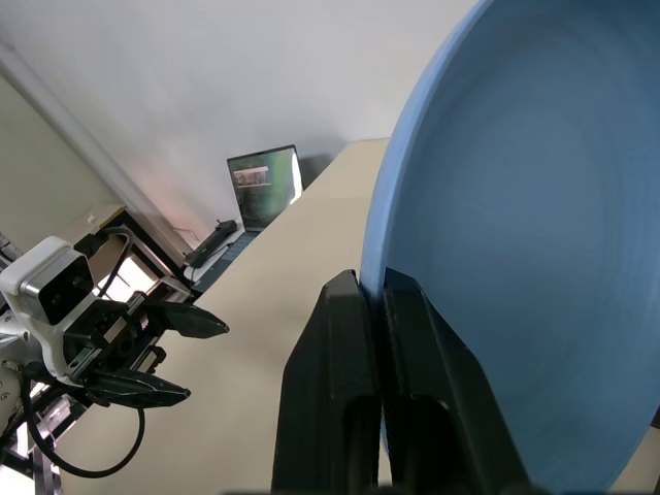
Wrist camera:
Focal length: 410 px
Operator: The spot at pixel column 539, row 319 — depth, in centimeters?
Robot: Looks like 15.6 cm.
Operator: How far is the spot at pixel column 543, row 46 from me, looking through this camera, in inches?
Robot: It's roughly 4.8 in from the lens.
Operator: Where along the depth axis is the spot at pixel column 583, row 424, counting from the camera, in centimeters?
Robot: It's roughly 15.4 cm from the lens.
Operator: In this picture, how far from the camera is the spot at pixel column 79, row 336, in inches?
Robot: 11.0 in from the camera.
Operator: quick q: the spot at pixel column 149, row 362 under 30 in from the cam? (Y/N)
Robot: Y
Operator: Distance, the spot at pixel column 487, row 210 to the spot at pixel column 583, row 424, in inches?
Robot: Just about 3.8 in.
